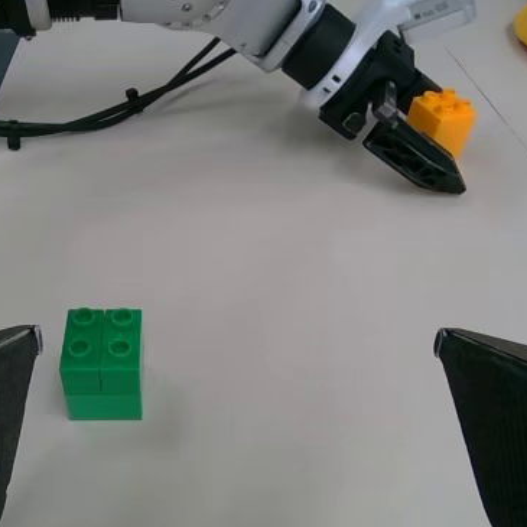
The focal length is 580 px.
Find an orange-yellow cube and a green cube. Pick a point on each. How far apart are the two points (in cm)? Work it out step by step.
Orange-yellow cube: at (441, 114), depth: about 35.7 cm
Green cube: at (104, 366), depth: about 21.3 cm
Gap in the image plane: about 23.1 cm
Depth gap = 35.7 - 21.3 = 14.4 cm
Straight-line distance = sqrt(gap in the image plane^2 + depth gap^2) = sqrt(23.1^2 + 14.4^2) = 27.2 cm
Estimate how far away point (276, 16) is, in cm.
33.2
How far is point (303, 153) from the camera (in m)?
0.388
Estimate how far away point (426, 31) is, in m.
0.336
